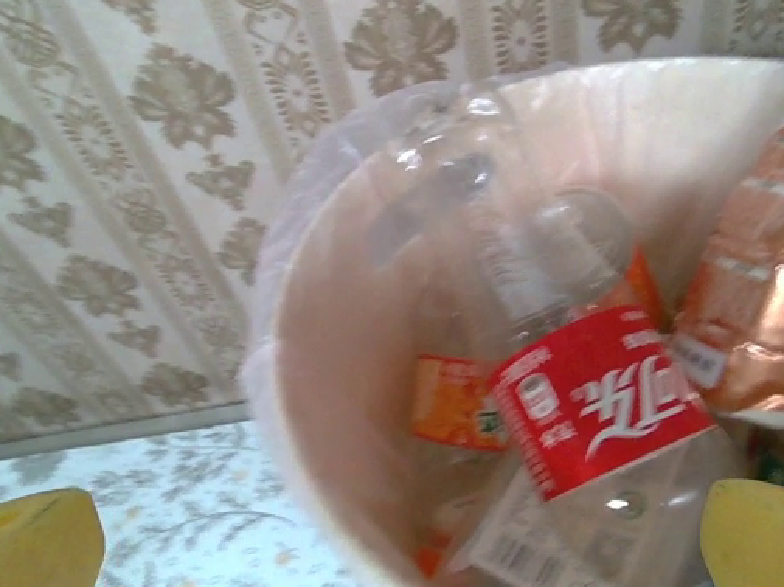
To tow the brown-labelled bottle at pixel 778,267 further from the centre of the photo, which side of it should the rope be tied to, right or left?
Answer: Right
Scanning this photo from bottom to top, which do you reach first, the brown-labelled bottle at pixel 778,267 or the orange-labelled bottle at pixel 455,398?
Answer: The orange-labelled bottle
If a printer prints this photo starting from its top edge, which of the brown-labelled bottle at pixel 778,267 or the orange-labelled bottle at pixel 455,398 gets printed first?
Answer: The brown-labelled bottle
If you faced the camera, which of your ears, left or right, would be farther from the brown-labelled bottle at pixel 778,267?
Answer: Right
Suppose the image is cut in two down the middle and only the left piece is saved. Is the red-labelled bottle at pixel 590,398 in the saved piece?
Answer: No
To slide the red-labelled bottle at pixel 590,398 away from the centre of the photo, which side of it should you push on, right or left?
Answer: Left
